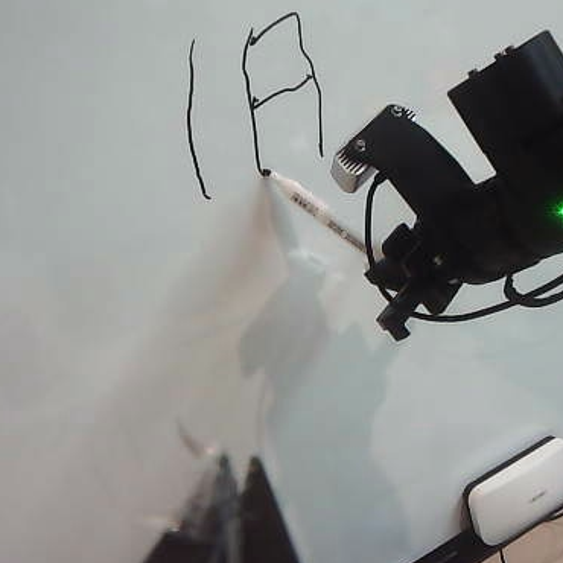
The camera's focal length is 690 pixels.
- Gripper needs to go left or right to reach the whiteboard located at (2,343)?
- I'd say left.
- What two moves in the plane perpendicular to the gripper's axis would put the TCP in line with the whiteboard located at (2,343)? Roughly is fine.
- You'd move 20 cm to the left and 24 cm down.
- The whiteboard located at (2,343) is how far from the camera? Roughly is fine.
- The depth is 49 cm.
